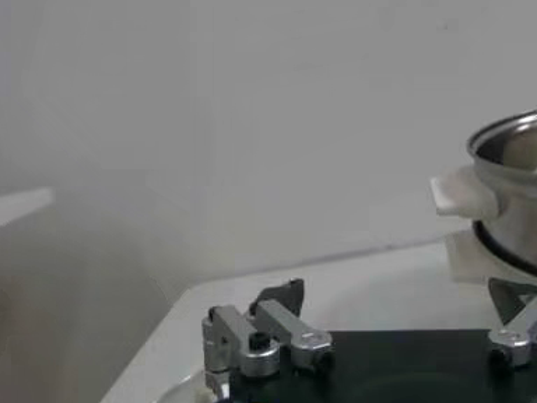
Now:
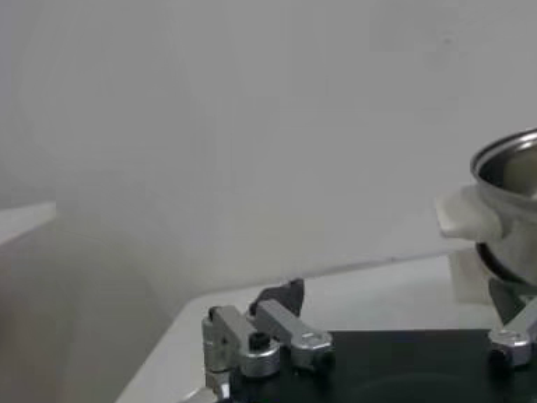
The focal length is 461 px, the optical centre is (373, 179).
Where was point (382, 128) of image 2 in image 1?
[380, 114]
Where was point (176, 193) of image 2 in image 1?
[174, 180]
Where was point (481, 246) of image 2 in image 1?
[478, 226]
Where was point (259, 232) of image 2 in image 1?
[257, 220]
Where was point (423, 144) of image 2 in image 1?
[421, 131]
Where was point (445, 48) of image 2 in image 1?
[443, 33]
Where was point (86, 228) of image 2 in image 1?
[83, 216]
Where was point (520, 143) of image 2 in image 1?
[518, 125]
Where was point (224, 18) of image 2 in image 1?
[221, 3]
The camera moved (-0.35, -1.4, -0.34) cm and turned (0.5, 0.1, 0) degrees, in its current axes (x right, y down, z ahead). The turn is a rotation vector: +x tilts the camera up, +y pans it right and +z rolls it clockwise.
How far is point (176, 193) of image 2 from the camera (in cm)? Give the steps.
Match in image 1: (174, 180)
Lens distortion: small
Corrected for the turn = (174, 180) rotated by (-0.5, -0.1, 0) degrees = (173, 184)
Shift in y = 184 - 193 = -9 px, too small to triangulate
Depth by eye ≈ 70.6 cm
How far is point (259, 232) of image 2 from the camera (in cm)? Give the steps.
Match in image 1: (257, 220)
Lens distortion: small
Corrected for the turn = (257, 220) rotated by (-0.5, -0.1, 0) degrees = (256, 224)
Shift in y = 224 - 232 = -8 px, too small to triangulate
Depth by eye ≈ 72.9 cm
